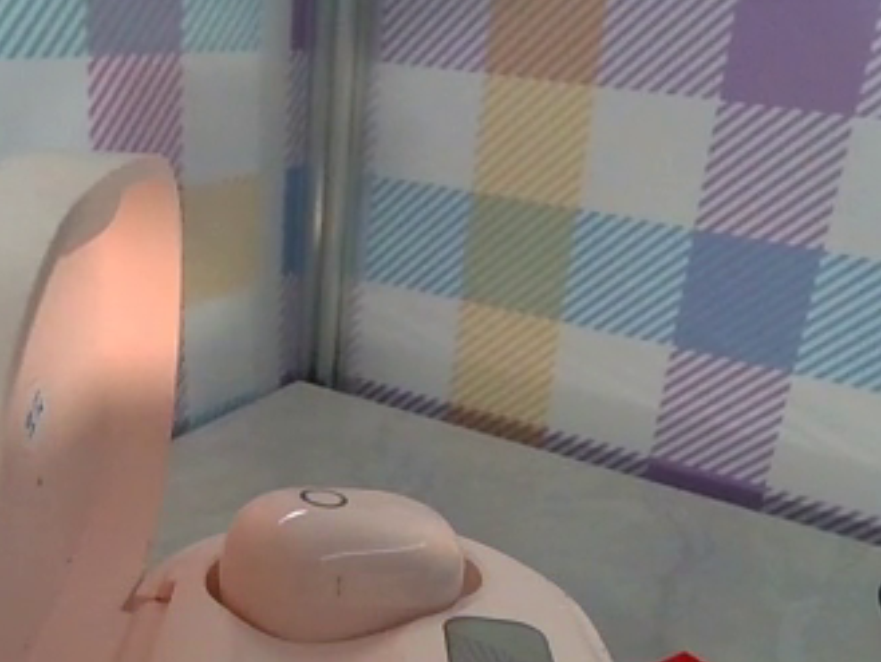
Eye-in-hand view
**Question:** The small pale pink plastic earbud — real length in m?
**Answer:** 0.020 meters

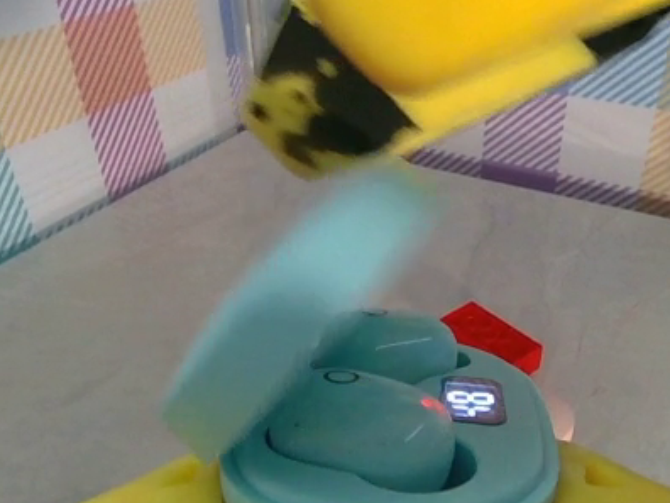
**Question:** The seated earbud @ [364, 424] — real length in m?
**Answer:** 0.020 meters

